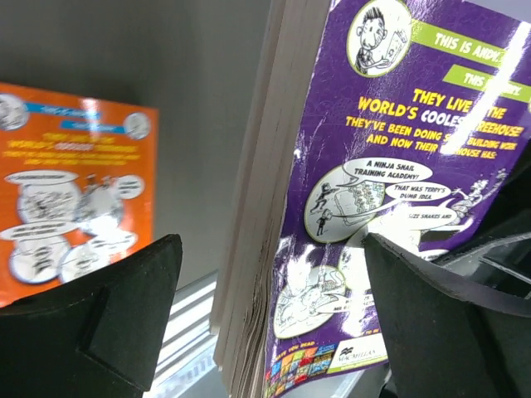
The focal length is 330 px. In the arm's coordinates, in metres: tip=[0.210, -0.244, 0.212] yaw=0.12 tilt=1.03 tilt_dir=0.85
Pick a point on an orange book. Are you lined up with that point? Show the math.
Orange book: at (66, 191)
Where the gripper would land if it went straight down: (99, 187)
Offset right in the picture: about -0.025 m
Offset up in the picture: about 0.002 m
Picture right, in the arm's axes = (cos(yaw), sin(yaw)) = (cos(0.12), sin(0.12)) = (0.993, 0.120)
Picture up, in the arm's axes = (-sin(yaw), cos(yaw)) = (-0.120, 0.993)
Move = offset right * picture right + offset up * picture up = -0.025 * (0.993, 0.120) + 0.002 * (-0.120, 0.993) = (-0.025, -0.001) m
Goal = tip + move = (0.210, -0.244) + (-0.025, -0.001) = (0.185, -0.245) m
Distance to move = sqrt((-0.025)^2 + (-0.001)^2) = 0.025 m
Lined up (within 0.02 m)? 0.025 >= 0.02, so no
